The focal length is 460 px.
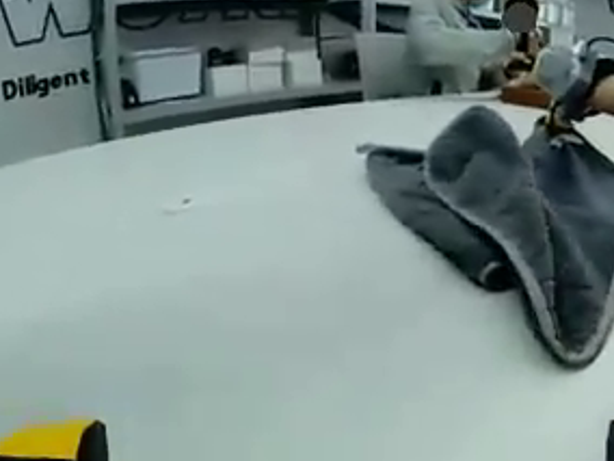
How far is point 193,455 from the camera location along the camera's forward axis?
185 millimetres

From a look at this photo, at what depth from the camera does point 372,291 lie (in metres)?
0.31

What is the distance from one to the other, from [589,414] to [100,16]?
2.75 m

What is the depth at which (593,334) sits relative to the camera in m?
0.22

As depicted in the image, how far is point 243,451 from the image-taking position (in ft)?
0.62

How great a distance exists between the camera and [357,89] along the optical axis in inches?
104.70

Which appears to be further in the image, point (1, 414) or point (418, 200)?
point (418, 200)

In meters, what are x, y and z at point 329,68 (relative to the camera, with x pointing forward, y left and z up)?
(3.093, -0.147, 1.145)

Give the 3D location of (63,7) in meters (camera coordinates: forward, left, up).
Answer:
(2.100, 1.405, 1.235)

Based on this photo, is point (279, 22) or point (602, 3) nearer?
point (279, 22)

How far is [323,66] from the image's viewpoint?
118.84 inches

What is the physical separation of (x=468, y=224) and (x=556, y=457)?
222mm

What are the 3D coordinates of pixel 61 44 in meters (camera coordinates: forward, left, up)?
(2.167, 1.410, 1.030)

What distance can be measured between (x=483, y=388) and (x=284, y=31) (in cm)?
311.2

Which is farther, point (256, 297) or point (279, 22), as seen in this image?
point (279, 22)

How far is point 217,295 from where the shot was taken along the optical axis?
0.32 metres

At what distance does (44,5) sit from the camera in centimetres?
202.8

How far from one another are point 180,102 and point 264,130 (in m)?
1.52

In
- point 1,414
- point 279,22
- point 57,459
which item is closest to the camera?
point 57,459

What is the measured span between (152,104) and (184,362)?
221.6 cm

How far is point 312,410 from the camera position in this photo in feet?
0.69

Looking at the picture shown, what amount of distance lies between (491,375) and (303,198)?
329mm

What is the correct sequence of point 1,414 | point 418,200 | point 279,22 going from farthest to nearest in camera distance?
point 279,22 → point 418,200 → point 1,414
